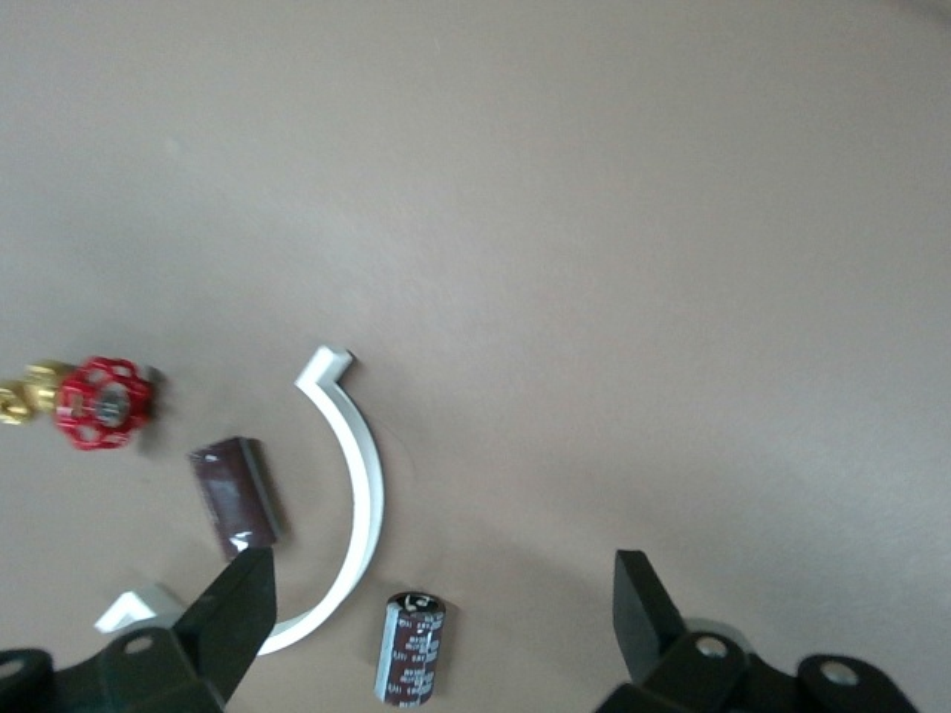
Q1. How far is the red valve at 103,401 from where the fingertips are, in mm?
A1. About 236 millimeters.

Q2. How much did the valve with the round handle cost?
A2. The photo can't show what the valve cost, so I can't tell.

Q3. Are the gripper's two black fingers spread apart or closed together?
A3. They are spread apart, with a wide gap between them.

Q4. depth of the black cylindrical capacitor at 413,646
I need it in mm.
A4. About 289 millimeters.

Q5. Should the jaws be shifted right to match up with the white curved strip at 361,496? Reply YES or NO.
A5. NO.

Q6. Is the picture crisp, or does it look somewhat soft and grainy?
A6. It looks somewhat soft and grainy.

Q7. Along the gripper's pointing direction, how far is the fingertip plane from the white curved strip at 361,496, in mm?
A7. About 126 millimeters.

